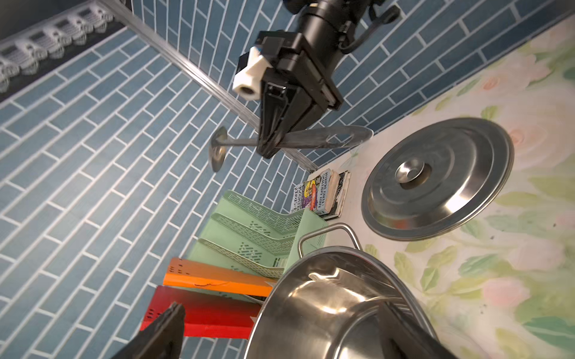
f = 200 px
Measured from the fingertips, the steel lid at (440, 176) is 39.0 centimeters away.
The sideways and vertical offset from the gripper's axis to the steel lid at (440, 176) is 28.1 centimeters to the right and 4.8 centimeters down.
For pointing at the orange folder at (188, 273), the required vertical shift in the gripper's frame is down.
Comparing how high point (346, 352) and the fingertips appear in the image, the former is lower.
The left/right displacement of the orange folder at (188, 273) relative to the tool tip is 18.7 centimeters to the left.
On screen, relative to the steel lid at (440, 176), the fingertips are lower.
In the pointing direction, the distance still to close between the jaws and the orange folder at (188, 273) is 23.3 centimeters.
